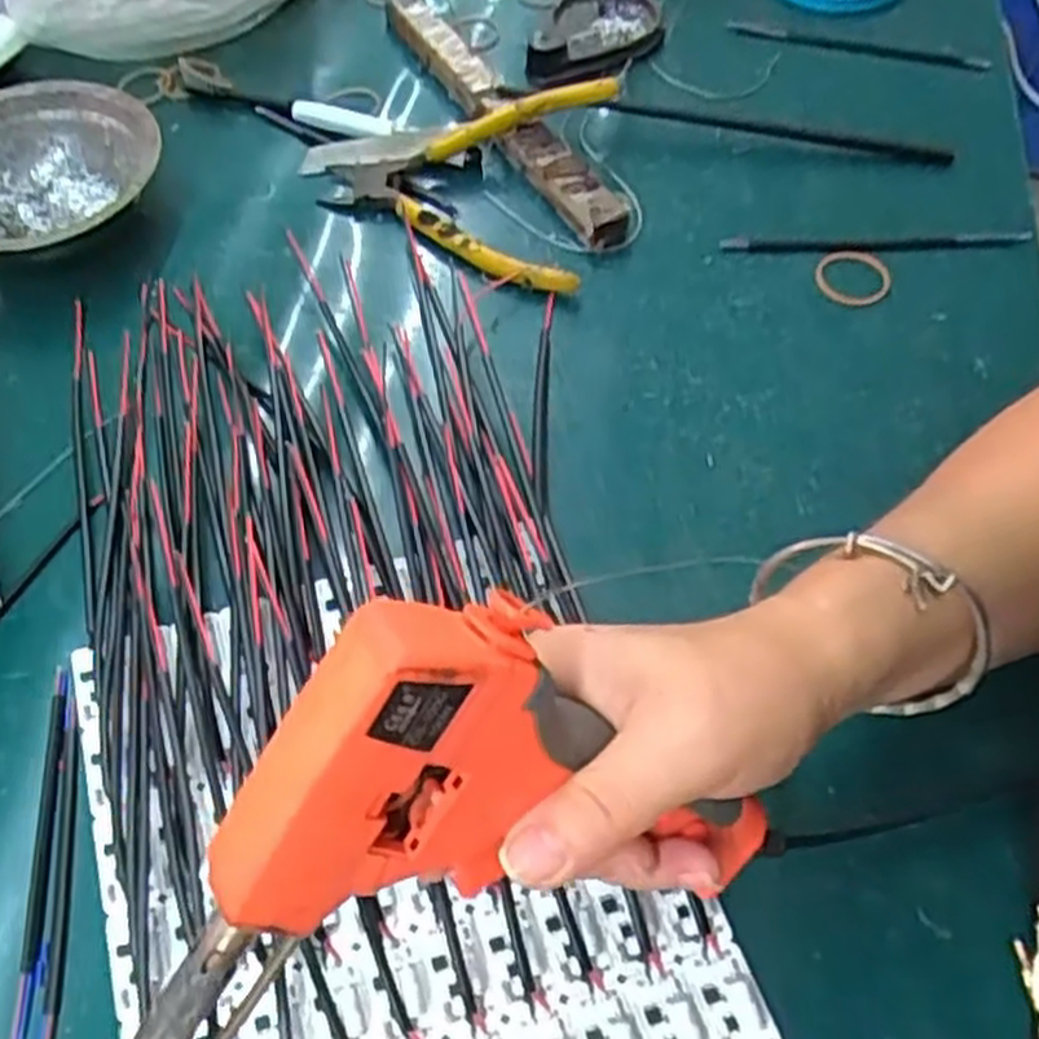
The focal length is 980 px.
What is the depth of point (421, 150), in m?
0.499
